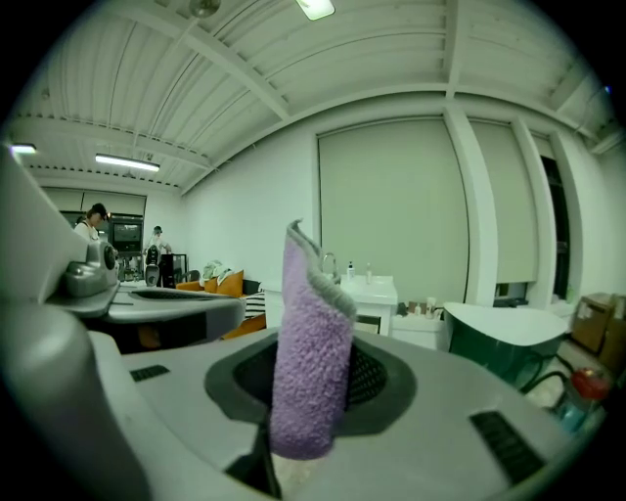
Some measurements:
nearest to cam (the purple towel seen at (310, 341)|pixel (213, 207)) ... The purple towel seen at (310, 341).
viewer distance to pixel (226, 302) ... 0.3ft.
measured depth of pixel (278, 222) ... 5.4ft.
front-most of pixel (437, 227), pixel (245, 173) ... Pixel (437, 227).
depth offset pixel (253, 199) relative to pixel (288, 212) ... 0.8ft.
